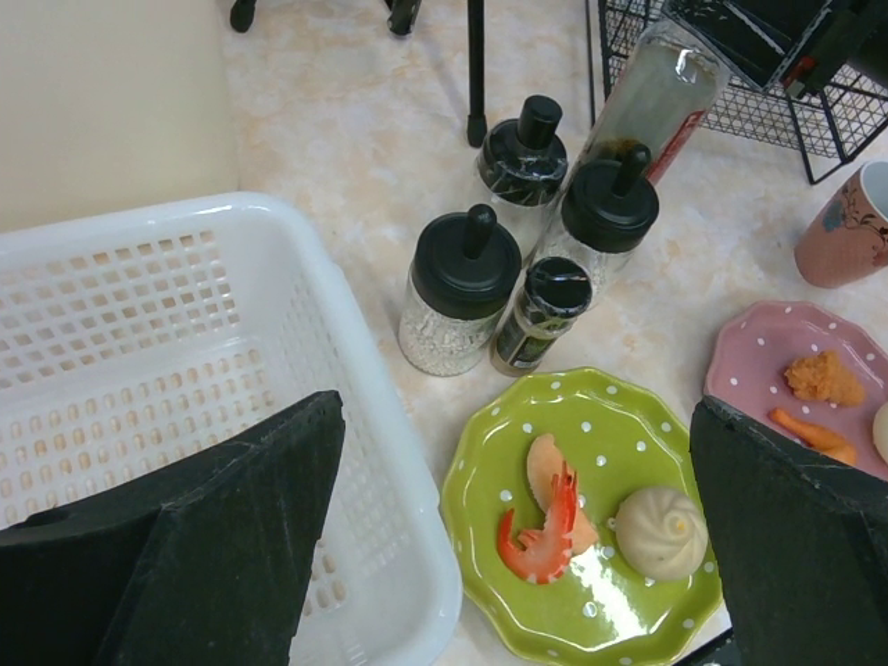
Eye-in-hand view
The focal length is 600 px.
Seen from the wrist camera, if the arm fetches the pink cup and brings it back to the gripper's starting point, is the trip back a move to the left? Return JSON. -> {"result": "yes"}
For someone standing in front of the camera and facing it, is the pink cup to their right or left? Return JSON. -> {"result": "left"}
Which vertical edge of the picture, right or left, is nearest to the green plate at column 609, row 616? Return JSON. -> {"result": "right"}
